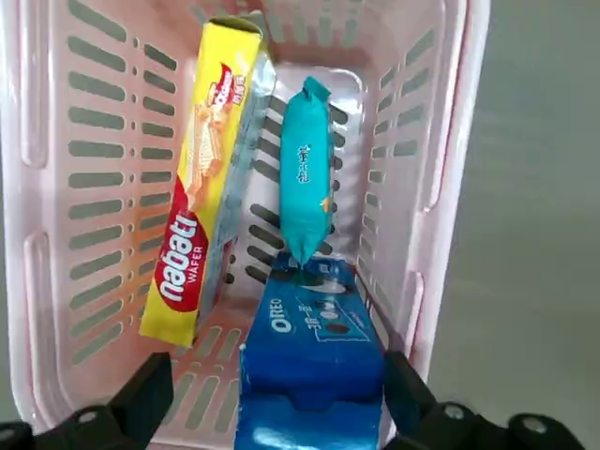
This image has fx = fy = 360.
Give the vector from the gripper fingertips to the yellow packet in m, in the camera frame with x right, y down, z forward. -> -0.047, -0.059, 0.061
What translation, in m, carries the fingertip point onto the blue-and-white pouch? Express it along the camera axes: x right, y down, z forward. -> 0.014, -0.005, -0.010
